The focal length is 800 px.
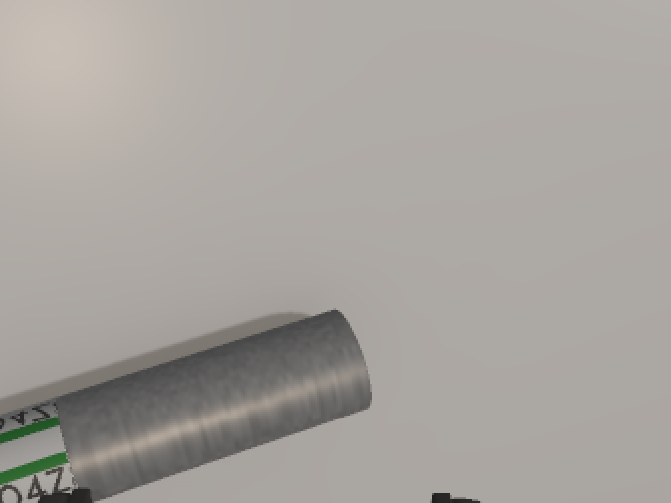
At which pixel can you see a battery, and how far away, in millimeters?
[166, 418], 123 millimeters

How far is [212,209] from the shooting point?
133 mm

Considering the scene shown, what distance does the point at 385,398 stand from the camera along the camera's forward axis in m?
0.157

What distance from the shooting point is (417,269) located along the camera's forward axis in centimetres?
15.1

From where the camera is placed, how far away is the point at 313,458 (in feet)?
0.510

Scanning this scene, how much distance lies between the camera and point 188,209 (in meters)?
0.132

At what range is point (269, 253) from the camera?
0.139 metres
